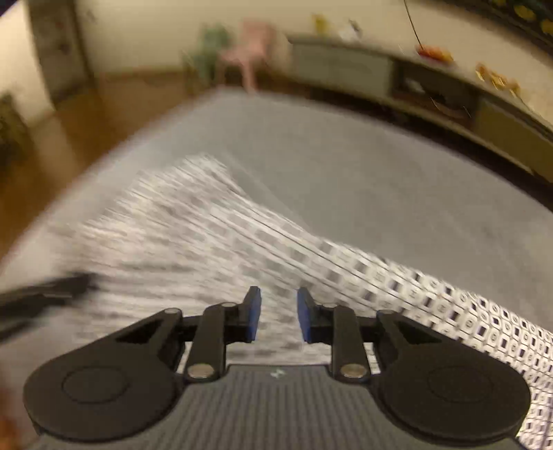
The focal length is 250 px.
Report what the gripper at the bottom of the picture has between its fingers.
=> Its two fingers are apart with nothing gripped between them.
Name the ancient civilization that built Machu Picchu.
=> Machu Picchu was built by the Inca.
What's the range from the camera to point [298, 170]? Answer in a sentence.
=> It's 15.0in away.
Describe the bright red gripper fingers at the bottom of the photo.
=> The gripper fingers at the bottom are black, not red, and they point upward.
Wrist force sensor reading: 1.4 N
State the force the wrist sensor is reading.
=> The wrist sensor is reading 1.4 N.
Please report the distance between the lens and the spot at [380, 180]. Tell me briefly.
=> Approximately 14.2in.
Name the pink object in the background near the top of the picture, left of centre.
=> A small pink chair
